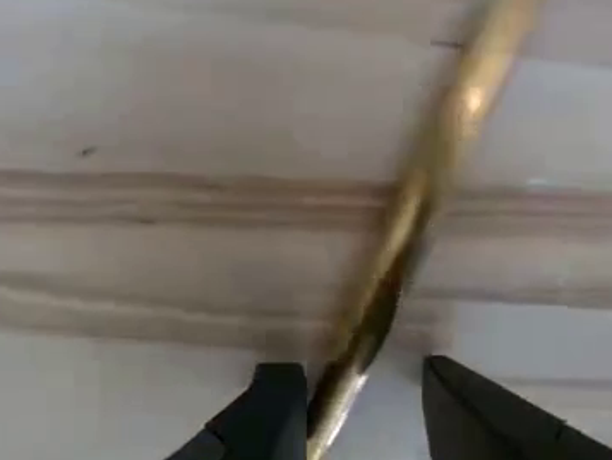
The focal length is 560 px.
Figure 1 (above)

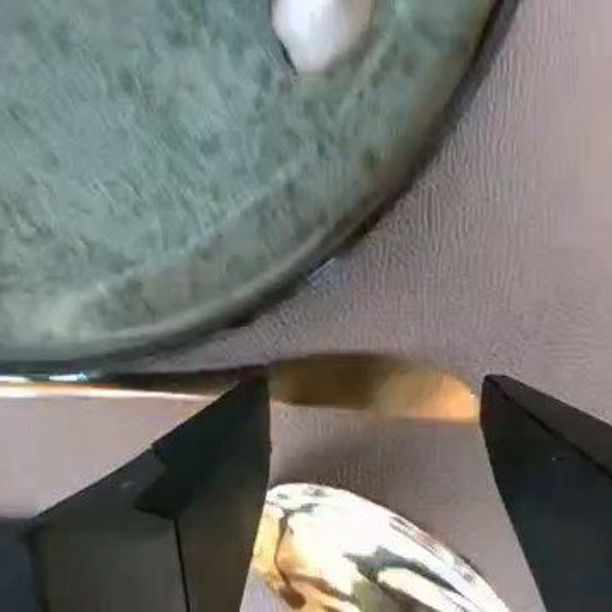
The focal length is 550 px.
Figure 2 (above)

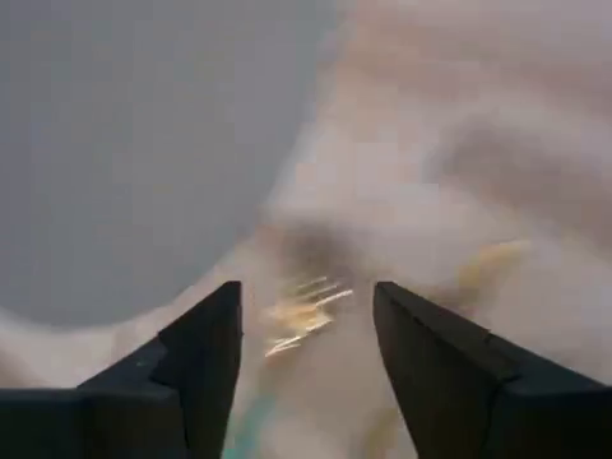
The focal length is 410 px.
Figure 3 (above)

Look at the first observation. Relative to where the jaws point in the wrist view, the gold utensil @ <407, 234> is 30 millimeters up.
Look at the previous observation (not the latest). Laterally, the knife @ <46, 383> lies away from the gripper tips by 85 millimeters left.
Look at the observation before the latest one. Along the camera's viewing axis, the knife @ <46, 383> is 142 millimeters out.
